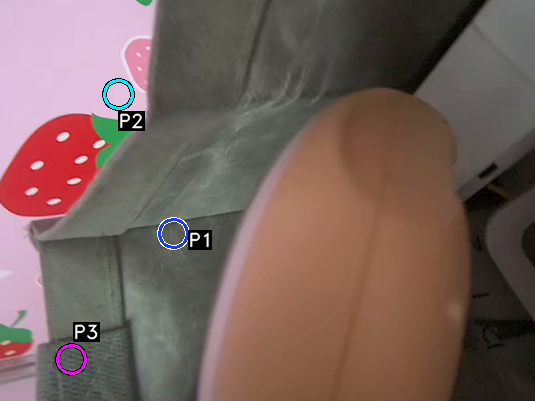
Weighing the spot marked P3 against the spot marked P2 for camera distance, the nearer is the spot marked P3.
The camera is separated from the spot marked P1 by 19 cm.
